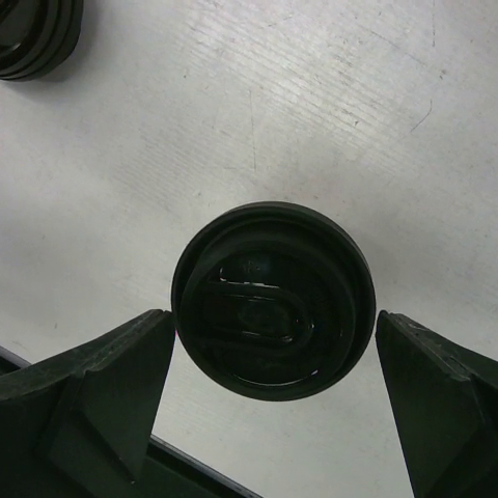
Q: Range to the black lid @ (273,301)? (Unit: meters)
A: 0.156 m
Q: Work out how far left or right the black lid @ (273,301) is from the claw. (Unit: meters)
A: 0.002 m right
